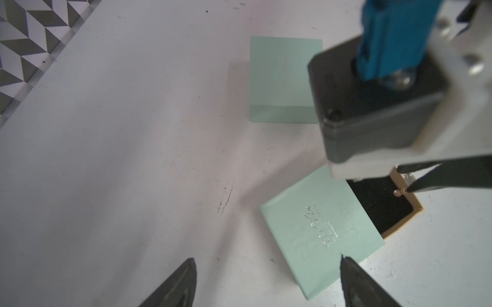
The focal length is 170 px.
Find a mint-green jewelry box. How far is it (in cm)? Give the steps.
Pixel: (318, 221)
Opposite edges: (283, 254), (360, 204)
Size in pixels = √((360 - 283)² + (254 - 204)²) = 92 px
Real size ≈ 9.0 cm
Distance from the camera = focal length · real size / size in pixels = 170 · 9.0 / 92 = 16.6 cm
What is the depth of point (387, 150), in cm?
6.6
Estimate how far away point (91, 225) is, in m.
0.195
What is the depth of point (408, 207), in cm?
19.1
